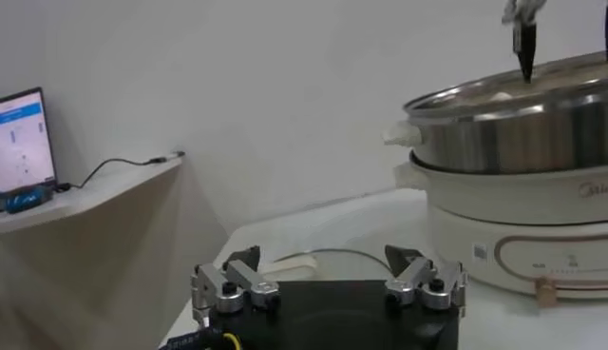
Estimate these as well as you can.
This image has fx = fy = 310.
* **depth at the spot at pixel <25, 29>:** 29 inches.
* **farther target (the spot at pixel <252, 139>, the spot at pixel <491, 92>):** The spot at pixel <252, 139>.
* **nearer of the spot at pixel <130, 243> and the spot at pixel <94, 193>:** The spot at pixel <94, 193>.
